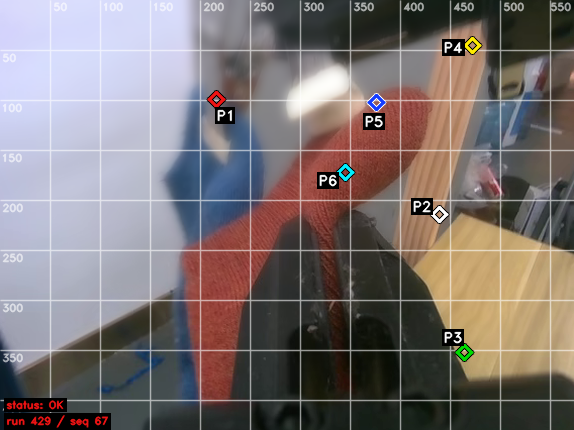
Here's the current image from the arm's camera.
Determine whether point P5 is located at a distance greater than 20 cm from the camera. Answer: No
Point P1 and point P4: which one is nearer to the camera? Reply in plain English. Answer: Point P1 is nearer the lens.
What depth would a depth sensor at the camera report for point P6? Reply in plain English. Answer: 9.4 cm.
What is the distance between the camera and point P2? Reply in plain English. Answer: Approximately 40.1 cm.
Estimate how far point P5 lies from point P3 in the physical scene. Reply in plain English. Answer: The distance is about 25.3 cm.
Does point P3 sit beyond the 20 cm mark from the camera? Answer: Yes
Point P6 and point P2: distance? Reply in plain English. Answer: It's about 33.7 cm.
